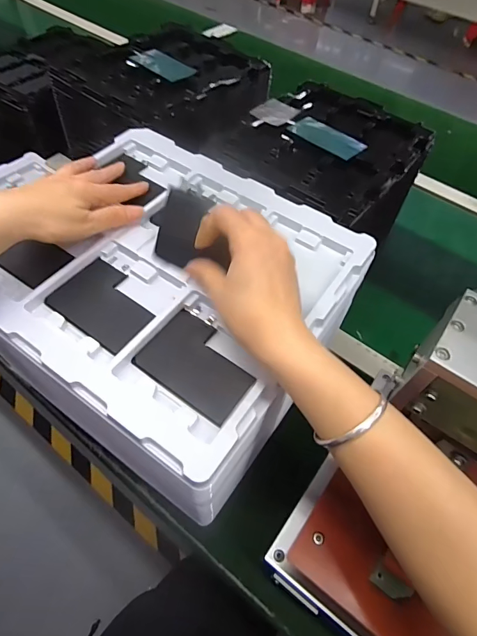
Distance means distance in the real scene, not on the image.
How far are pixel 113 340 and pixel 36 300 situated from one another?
0.270 ft

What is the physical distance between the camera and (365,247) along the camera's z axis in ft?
1.23

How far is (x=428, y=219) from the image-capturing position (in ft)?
2.41

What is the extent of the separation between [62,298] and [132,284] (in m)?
0.06

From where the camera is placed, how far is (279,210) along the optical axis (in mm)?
400

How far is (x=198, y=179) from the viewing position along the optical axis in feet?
1.40

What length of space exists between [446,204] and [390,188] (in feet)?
0.98

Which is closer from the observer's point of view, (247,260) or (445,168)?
(247,260)

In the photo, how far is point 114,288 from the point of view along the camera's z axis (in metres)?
0.34

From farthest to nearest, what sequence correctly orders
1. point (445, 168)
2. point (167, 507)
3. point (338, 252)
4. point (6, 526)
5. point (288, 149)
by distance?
point (6, 526) → point (445, 168) → point (288, 149) → point (167, 507) → point (338, 252)

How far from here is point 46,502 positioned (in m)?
1.19

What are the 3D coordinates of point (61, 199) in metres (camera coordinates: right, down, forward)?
(-0.146, -0.098, 0.322)

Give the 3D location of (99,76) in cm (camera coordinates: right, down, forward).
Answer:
(-20.2, -35.0, 56.7)

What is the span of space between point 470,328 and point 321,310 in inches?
4.38

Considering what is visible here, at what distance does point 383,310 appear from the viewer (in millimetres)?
614

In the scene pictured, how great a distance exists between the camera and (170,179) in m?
0.42

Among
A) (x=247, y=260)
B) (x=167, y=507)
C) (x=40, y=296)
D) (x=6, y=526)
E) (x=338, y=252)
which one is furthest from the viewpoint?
(x=6, y=526)

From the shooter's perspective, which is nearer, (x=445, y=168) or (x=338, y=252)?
(x=338, y=252)

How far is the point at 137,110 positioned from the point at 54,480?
1.12m

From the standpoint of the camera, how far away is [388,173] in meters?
0.48

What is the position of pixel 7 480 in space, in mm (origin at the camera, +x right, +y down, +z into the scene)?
(-686, 485, 1157)

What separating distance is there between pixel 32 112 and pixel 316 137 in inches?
19.81

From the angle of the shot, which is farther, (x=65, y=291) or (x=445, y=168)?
(x=445, y=168)
